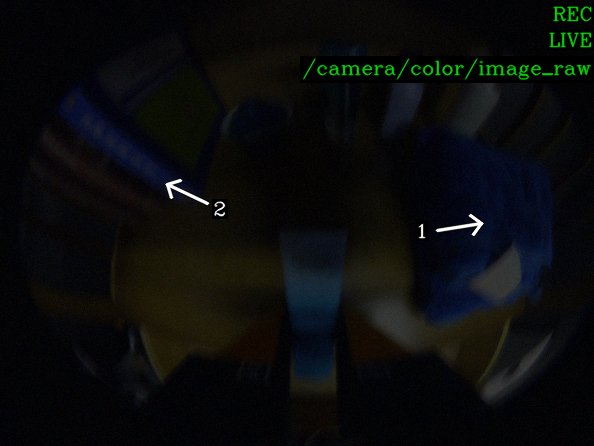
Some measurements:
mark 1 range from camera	8 cm.
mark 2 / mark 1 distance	27 cm.
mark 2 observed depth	18 cm.
